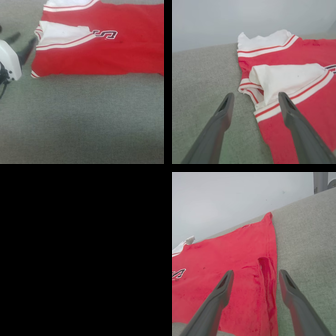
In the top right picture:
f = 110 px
1. Guess how far the point at (187, 119) is from the lens.
1. 29.8 centimetres 2. 4.7 centimetres 3. 16.1 centimetres 4. 8.7 centimetres
3.
2. Guess how far the point at (213, 75) is from the lens.
1. 34.4 centimetres 2. 20.1 centimetres
2.
3. Guess how far the point at (245, 121) is from the lens.
1. 16.8 centimetres 2. 10.2 centimetres
1.
4. Guess how far the point at (188, 73) is from the lens.
1. 19.7 centimetres 2. 32.0 centimetres 3. 52.0 centimetres
1.
5. Guess how far the point at (260, 128) is from the lens.
1. 33.4 centimetres 2. 16.4 centimetres 3. 68.1 centimetres
2.
